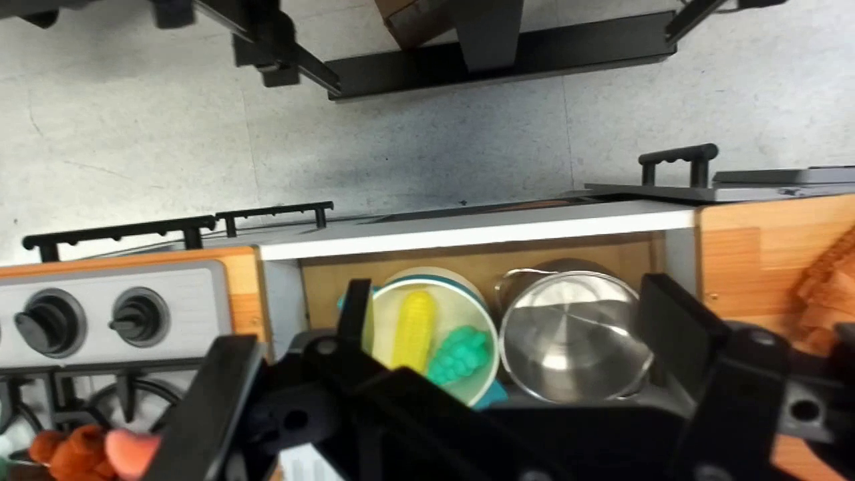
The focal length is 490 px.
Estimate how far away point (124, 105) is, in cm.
99.5
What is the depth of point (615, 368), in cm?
41.3
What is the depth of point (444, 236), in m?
0.376
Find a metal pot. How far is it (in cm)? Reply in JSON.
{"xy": [577, 359], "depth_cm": 42.8}
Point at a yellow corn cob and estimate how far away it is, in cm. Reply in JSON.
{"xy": [417, 318], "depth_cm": 43.2}
